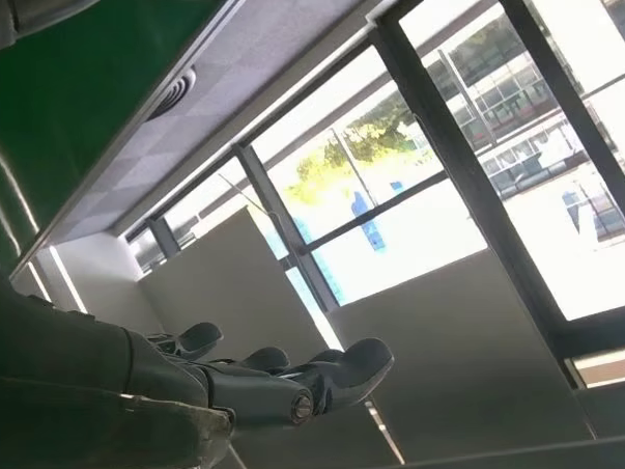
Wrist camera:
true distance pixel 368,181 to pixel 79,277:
110 inches.
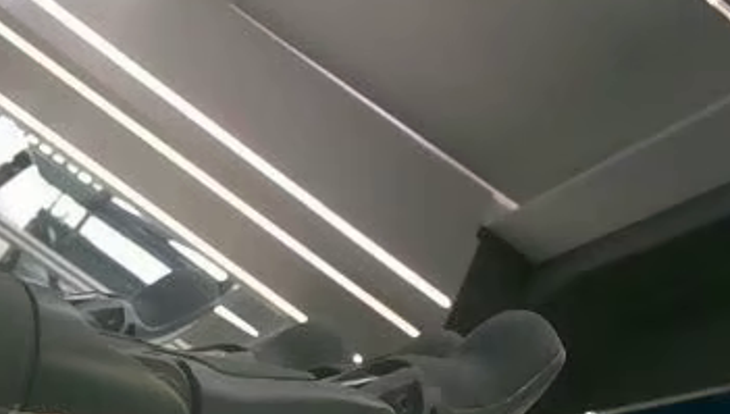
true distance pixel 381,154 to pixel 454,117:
17 inches.
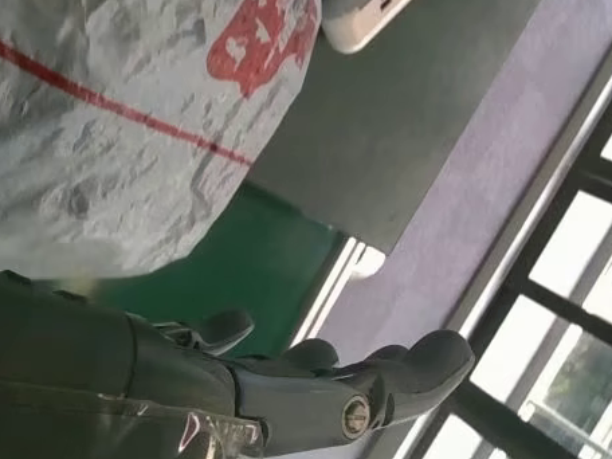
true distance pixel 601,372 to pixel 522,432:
18 inches.
